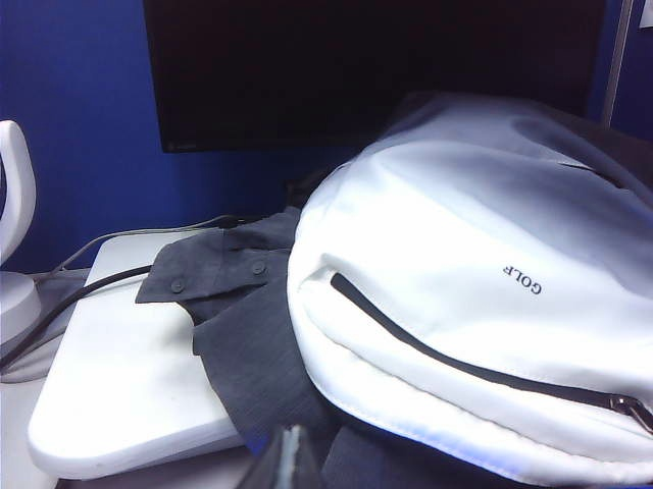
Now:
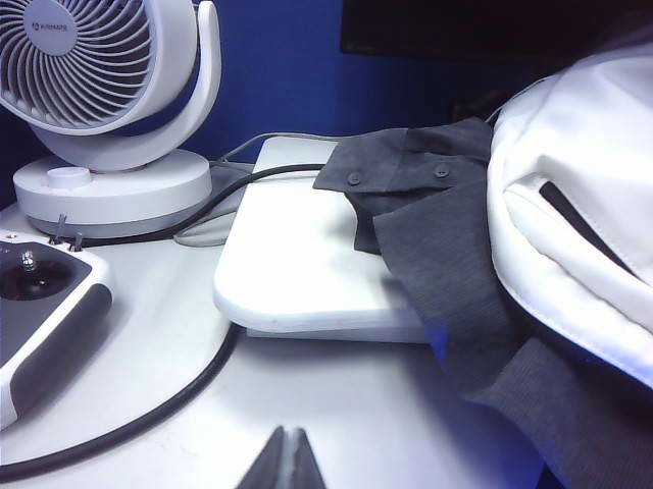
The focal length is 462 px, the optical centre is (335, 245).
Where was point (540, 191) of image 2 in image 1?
[331, 282]
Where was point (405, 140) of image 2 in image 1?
[223, 240]
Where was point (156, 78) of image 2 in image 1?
out of view
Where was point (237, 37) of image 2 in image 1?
[55, 145]
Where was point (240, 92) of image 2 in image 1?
[68, 198]
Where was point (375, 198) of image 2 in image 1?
[202, 302]
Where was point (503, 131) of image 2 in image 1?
[302, 227]
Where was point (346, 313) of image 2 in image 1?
[180, 433]
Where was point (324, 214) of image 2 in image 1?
[161, 321]
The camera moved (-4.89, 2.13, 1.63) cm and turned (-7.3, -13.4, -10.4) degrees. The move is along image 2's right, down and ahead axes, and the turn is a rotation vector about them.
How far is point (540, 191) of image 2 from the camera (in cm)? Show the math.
Same point in image 1: (331, 282)
Lens distortion: small
Without the rotation = (331, 282) rotated by (7.3, 13.4, 10.4) degrees = (439, 232)
Disparity in x = 439 - 540 = -101 px
Pixels from centre = 439 - 335 = 104 px
Depth = (focal length · move right - pixels from centre · move ahead) / disparity = (462 · (-4.89) - 104 · 1.63) / (-101) = (-2259.18 - 169.52) / (-101) = -2428.7 / (-101) = 24.0 cm
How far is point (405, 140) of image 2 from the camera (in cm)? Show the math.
Same point in image 1: (223, 240)
Lens distortion: small
Without the rotation = (223, 240) rotated by (7.3, 13.4, 10.4) degrees = (340, 172)
Disparity in x = 340 - 405 = -65 px
Pixels from centre = 340 - 335 = 5 px
Depth = (focal length · move right - pixels from centre · move ahead) / disparity = (462 · (-4.89) - 5 · 1.63) / (-65) = (-2259.18 - 8.15) / (-65) = -2267.33 / (-65) = 34.9 cm
